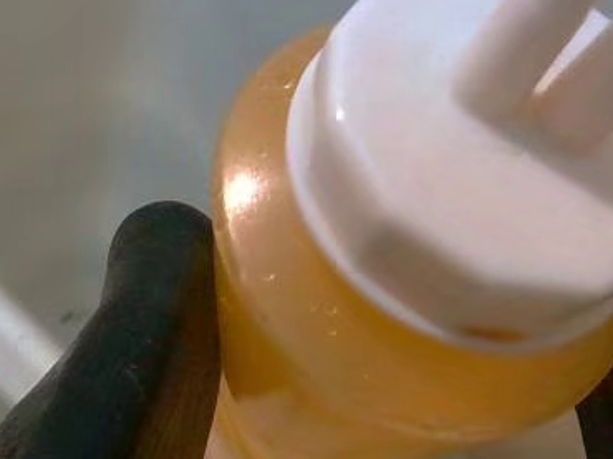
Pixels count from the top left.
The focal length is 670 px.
### What's the depth to pixel (292, 108) (cm)?
6.8

### how far is it pixel (444, 17) to pixel (570, 395)
Answer in cm.
4.1

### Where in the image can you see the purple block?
not visible

### Where in the image can you see an amber bottle?
(370, 380)

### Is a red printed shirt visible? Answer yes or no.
no

